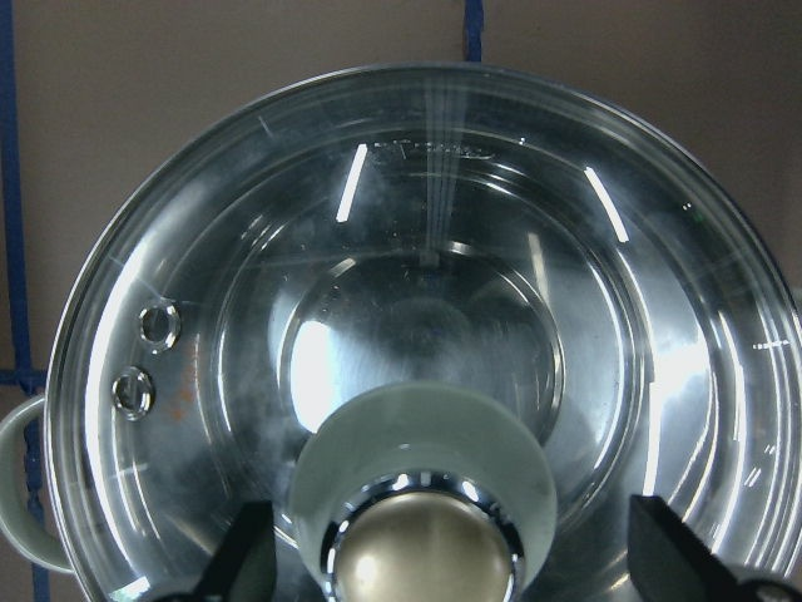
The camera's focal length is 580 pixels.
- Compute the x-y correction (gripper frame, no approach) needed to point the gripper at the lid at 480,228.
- right 2.2 centimetres and up 7.8 centimetres
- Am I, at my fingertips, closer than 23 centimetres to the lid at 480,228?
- yes
